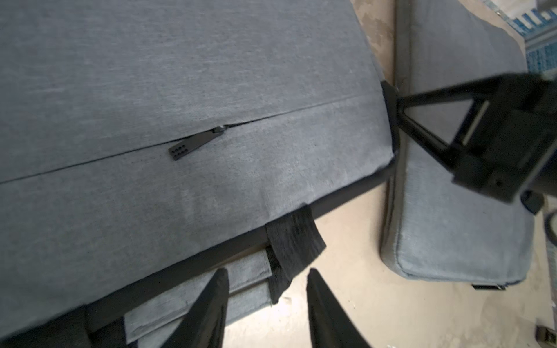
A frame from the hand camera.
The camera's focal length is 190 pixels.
Answer this for the image: the black handle strap located at [293, 241] closer to the camera than the point at [175, 106]? (yes/no) -> no
Given the point at [337, 172] and the point at [71, 54], return the one farther from the camera. -> the point at [337, 172]
In terms of depth, which comes first from the camera: the point at [227, 56] or the point at [347, 45]? -> the point at [227, 56]
Depth to the point at [334, 191], please. No need to be exact. -> 164 millimeters
Where along the depth axis is the point at [258, 197], counting from the camera? No need to be exact. -> 141 millimeters
